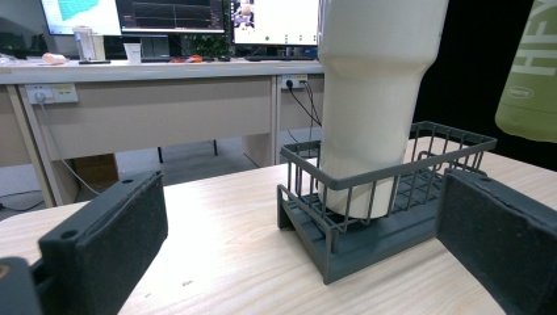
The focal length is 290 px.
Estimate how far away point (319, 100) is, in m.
1.83
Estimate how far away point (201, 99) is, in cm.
150.7
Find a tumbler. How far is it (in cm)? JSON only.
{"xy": [375, 99], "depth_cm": 22.4}
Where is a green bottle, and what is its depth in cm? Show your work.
Location: (532, 79)
Endpoints: (526, 24), (526, 138)
Apparent span = 138 - 24 = 114 px
Physical span ≈ 9.7 cm
Depth = focal length × physical span / apparent span = 290 × 9.7 / 114 = 24.7 cm
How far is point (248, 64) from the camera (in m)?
1.58
